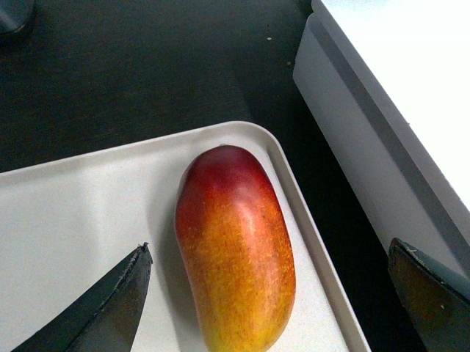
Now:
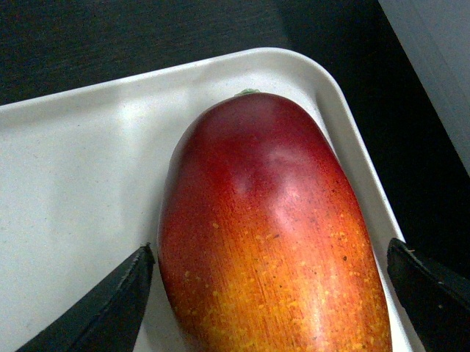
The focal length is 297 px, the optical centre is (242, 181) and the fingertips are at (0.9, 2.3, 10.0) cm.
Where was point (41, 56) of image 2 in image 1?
[97, 127]
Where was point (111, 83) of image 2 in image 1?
[143, 142]
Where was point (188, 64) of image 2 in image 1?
[189, 131]
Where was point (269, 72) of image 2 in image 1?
[236, 134]
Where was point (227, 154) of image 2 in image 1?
[211, 173]
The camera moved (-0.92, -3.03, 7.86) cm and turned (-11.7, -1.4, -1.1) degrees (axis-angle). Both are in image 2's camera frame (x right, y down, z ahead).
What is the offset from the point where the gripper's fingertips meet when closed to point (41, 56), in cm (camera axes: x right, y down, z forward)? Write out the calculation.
Same point in image 1: (97, 127)
Lens distortion: small
With the camera's turn undone = (97, 127) rotated by (11.7, 1.4, 1.1) degrees = (99, 59)
Parallax in x = 99 - 41 = 58 px
Pixels from centre = 99 - 242 = -143 px
Depth = (focal length * move right - pixels from centre * move ahead) / parallax = (297 * (-0.92) - (-143) * 7.86) / 58 = (-273.24 - (-1123.98)) / 58 = 850.74 / 58 = 14.7 cm
Right of the camera = (x - centre x) * depth / focal length = (41 - 242) * 14.7 / 297 = -9.9 cm
Down from the camera = (y - centre y) * depth / focal length = (56 - 181) * 14.7 / 297 = -6.2 cm
Offset = (right, down, depth) - fingertips = (-9.9, -6.2, 14.7) - (0.9, 2.3, 10.0) = (-10.8, -8.5, 4.7) cm
Is that point where the fingertips would close? no
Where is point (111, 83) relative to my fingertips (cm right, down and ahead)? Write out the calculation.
Same point in image 1: (143, 142)
Lens distortion: small
With the camera's turn undone = (143, 142) rotated by (11.7, 1.4, 1.1) degrees = (148, 76)
Parallax in x = 148 - 111 = 37 px
Pixels from centre = 148 - 242 = -94 px
Depth = (focal length * move right - pixels from centre * move ahead) / parallax = (297 * (-0.92) - (-94) * 7.86) / 37 = (-273.24 - (-738.84)) / 37 = 465.6 / 37 = 12.6 cm
Right of the camera = (x - centre x) * depth / focal length = (111 - 242) * 12.6 / 297 = -5.6 cm
Down from the camera = (y - centre y) * depth / focal length = (83 - 181) * 12.6 / 297 = -4.2 cm
Offset = (right, down, depth) - fingertips = (-5.6, -4.2, 12.6) - (0.9, 2.3, 10.0) = (-6.5, -6.5, 2.6) cm
Is that point where the fingertips would close? no
